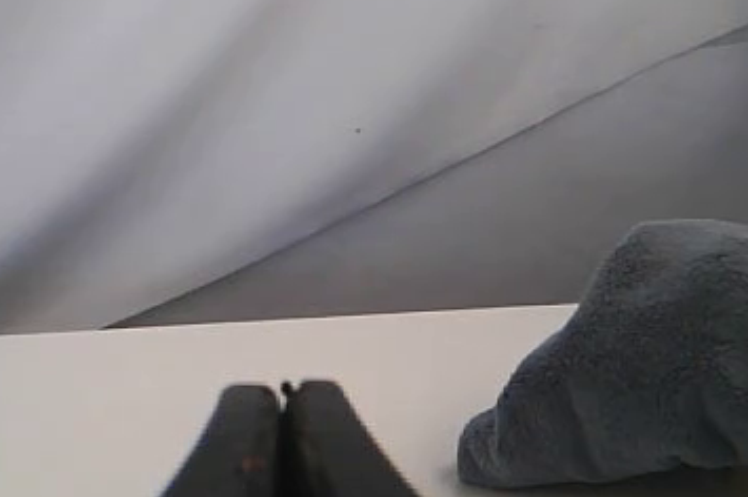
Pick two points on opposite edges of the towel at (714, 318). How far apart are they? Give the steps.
Actual span ≈ 8.4 cm
Edges: (704, 469), (721, 221)
Span in the image = sqrt((721 - 704)^2 + (469 - 221)^2) = 249 px
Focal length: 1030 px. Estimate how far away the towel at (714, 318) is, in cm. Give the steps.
Depth = focal length * actual span / span in the image = 1030 * 8.4 / 249 = 34.7 cm
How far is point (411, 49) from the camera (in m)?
0.709
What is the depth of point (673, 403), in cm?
33.6
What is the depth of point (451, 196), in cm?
77.2
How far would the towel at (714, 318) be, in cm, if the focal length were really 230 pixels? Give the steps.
Depth = focal length * actual span / span in the image = 230 * 8.4 / 249 = 7.8 cm
